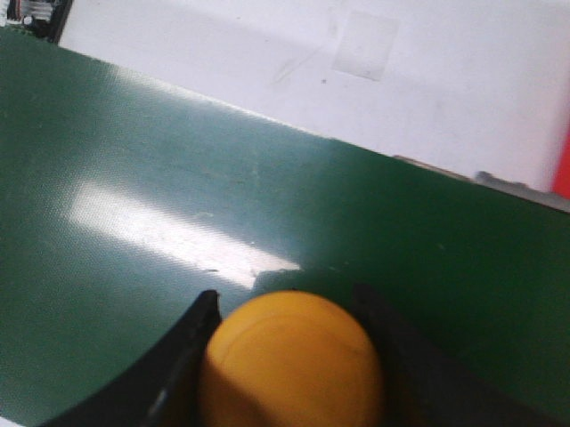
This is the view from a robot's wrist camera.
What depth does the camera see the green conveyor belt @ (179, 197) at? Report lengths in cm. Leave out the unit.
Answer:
18.1
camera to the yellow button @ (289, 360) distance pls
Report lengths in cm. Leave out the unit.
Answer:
8.5
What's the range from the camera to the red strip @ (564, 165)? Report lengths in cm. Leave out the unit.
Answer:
21.6
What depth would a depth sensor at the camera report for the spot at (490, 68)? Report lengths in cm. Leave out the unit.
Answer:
26.1
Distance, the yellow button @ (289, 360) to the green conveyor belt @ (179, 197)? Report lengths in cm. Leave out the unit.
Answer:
11.1
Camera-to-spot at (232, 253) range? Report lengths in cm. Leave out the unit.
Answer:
17.6
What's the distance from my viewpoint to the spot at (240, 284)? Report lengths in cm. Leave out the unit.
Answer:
17.4
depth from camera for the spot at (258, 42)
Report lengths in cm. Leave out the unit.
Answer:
27.0
